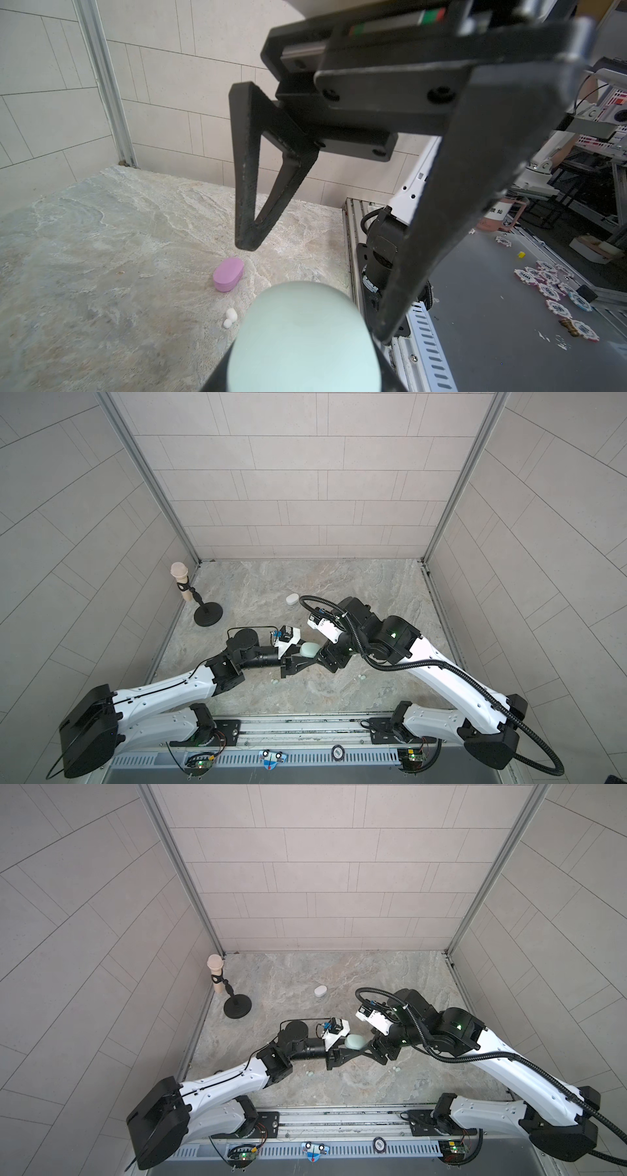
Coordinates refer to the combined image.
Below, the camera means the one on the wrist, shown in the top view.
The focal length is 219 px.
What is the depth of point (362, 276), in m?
0.44
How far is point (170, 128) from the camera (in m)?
0.66
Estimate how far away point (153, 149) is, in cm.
69.7
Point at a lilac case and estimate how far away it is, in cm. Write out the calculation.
Pixel: (229, 274)
Edges: (218, 266), (238, 281)
Apparent size = √((238 − 218)² + (281 − 266)²) = 25 px
True size ≈ 4.6 cm
Depth = focal length × true size ÷ apparent size = 219 × 4.6 ÷ 25 = 40.3 cm
